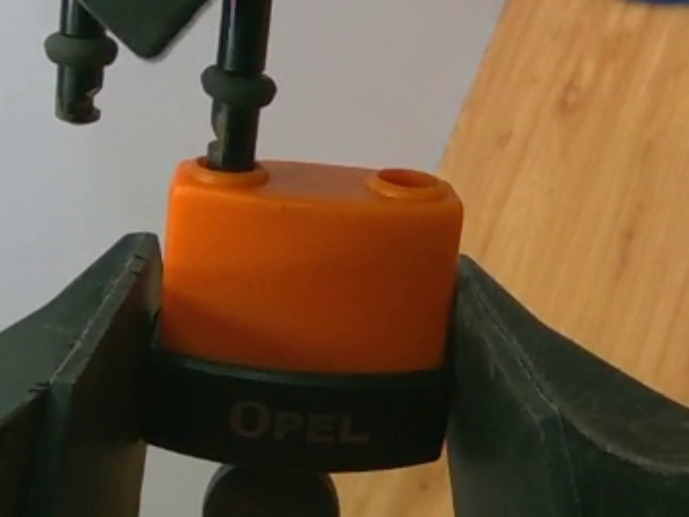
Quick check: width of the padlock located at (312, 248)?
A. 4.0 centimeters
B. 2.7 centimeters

A.

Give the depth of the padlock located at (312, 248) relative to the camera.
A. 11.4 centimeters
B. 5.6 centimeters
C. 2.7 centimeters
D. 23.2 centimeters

A.

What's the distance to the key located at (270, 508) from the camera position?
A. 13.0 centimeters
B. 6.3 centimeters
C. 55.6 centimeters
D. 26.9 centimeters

A.

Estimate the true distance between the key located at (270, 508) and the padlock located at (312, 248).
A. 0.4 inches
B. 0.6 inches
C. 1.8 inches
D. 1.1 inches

C.

